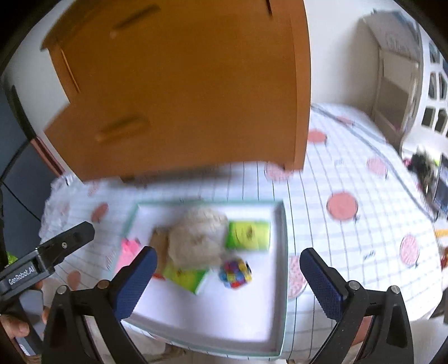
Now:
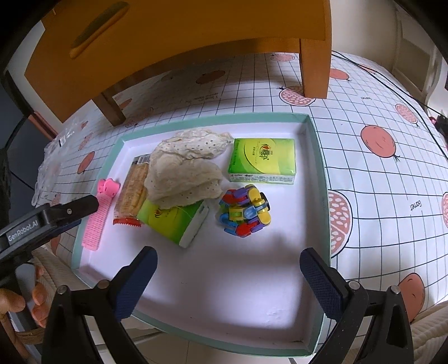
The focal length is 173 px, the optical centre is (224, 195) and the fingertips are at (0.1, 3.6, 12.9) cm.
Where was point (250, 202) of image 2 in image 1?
[239, 270]
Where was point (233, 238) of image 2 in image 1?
[229, 289]
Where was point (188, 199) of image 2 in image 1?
[200, 265]
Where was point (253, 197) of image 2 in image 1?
[241, 267]
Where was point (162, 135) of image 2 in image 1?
[172, 206]
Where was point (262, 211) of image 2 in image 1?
[246, 275]
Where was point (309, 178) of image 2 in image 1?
[280, 246]
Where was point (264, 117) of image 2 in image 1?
[250, 203]
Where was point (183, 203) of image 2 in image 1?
[196, 268]
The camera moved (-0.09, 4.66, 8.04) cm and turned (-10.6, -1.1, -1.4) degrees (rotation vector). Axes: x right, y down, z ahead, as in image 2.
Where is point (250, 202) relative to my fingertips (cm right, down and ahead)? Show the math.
Match in image 1: (239, 270)
Lens distortion: too large to triangulate
Depth by eye ≈ 14.3 cm
Right of the camera = (x - centre x) * depth / focal length = (250 - 224) * 14.3 / 173 = 2.1 cm
Down from the camera = (y - centre y) * depth / focal length = (202 - 195) * 14.3 / 173 = 0.6 cm
From the fingertips = (right, down, depth) - fingertips = (2.1, 0.6, 14.3) - (0.1, 3.6, 12.9) = (2.0, -3.0, 1.4) cm
Between the fingers? no
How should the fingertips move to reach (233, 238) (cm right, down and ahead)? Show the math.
Match in image 1: (229, 289)
Lens distortion: too large to triangulate
Depth by eye ≈ 15.3 cm
Right of the camera = (x - centre x) * depth / focal length = (233 - 224) * 15.3 / 173 = 0.8 cm
Down from the camera = (y - centre y) * depth / focal length = (238 - 195) * 15.3 / 173 = 3.8 cm
From the fingertips = (right, down, depth) - fingertips = (0.8, 3.8, 15.3) - (0.1, 3.6, 12.9) = (0.7, 0.2, 2.4) cm
Between the fingers? no
